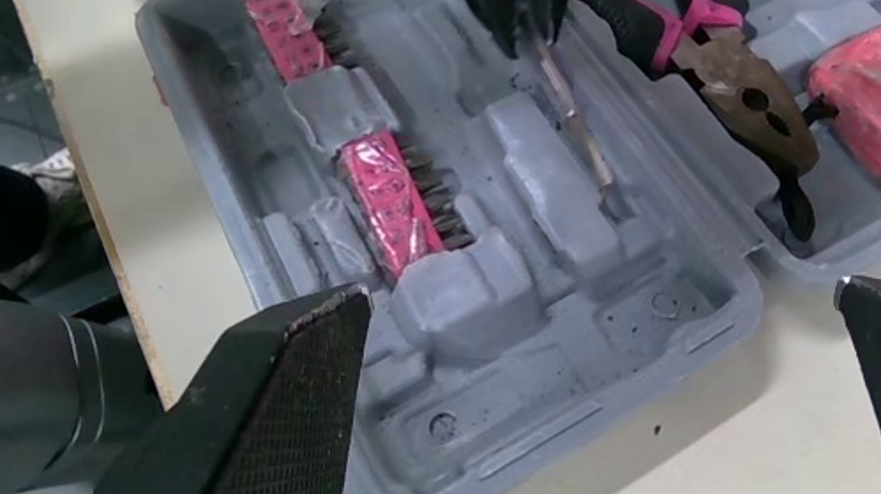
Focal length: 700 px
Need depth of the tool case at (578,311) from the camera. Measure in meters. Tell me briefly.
The camera sees the tool case at (578,311) at a depth of 0.201 meters.
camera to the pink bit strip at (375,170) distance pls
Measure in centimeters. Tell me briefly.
The range from the camera to the pink bit strip at (375,170) is 20.9 centimeters.
